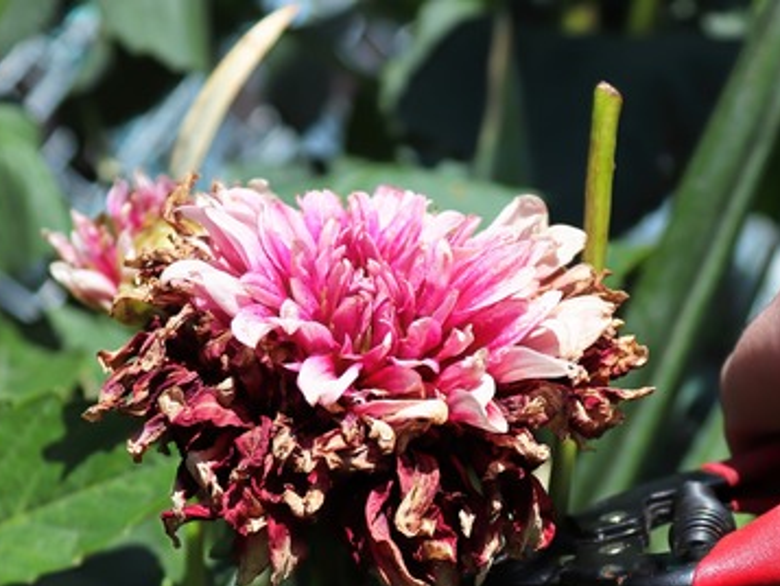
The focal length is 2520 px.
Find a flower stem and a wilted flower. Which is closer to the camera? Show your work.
Flower stem: pixel (558, 504), depth ≈ 45.2 cm
Wilted flower: pixel (370, 377), depth ≈ 39.8 cm
Compare the depths: 39.8 < 45.2
Answer: wilted flower
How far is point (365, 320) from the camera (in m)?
0.397
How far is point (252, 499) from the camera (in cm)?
39.2
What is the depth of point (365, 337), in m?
0.399
